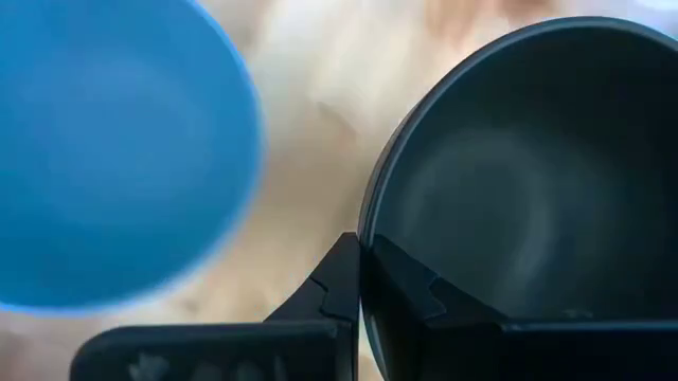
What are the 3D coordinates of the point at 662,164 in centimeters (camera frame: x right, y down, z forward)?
(12.5, -0.9, 13.1)

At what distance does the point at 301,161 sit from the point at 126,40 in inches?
4.68

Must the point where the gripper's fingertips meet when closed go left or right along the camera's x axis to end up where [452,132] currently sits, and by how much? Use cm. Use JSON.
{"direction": "right", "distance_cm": 3.3}

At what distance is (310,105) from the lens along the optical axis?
9.18 inches

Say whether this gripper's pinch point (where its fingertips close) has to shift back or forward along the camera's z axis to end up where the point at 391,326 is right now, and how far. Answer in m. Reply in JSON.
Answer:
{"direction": "back", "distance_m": 0.029}

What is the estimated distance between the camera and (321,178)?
23.8 centimetres

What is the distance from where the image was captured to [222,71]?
0.518 ft

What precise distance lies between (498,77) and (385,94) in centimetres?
13.3

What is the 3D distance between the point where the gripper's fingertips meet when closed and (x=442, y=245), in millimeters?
43

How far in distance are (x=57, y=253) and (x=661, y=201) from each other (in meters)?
0.262

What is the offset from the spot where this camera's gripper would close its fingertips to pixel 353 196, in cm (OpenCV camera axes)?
(0.1, -1.4, 13.5)

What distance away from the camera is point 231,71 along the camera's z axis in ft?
0.498

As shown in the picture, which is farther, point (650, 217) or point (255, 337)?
point (650, 217)

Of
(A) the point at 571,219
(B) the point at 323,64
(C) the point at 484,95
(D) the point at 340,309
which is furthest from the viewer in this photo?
(B) the point at 323,64

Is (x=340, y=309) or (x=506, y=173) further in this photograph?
(x=506, y=173)

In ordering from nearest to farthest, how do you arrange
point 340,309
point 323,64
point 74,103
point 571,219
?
1. point 340,309
2. point 571,219
3. point 74,103
4. point 323,64

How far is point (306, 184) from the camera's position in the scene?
23.5cm

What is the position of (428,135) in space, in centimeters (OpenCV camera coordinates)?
(3.3, -1.9, 12.6)

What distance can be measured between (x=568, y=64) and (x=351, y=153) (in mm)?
145

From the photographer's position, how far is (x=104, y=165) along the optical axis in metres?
0.195

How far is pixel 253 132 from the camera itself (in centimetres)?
15.1

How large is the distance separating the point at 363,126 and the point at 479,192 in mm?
120

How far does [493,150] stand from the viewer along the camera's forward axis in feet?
0.453

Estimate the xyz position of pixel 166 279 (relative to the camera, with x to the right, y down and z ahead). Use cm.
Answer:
(-7.2, 3.8, 14.5)

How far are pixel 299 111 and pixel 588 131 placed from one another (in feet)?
0.526

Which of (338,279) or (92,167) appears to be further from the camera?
(92,167)

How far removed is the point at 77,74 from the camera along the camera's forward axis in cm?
18.7
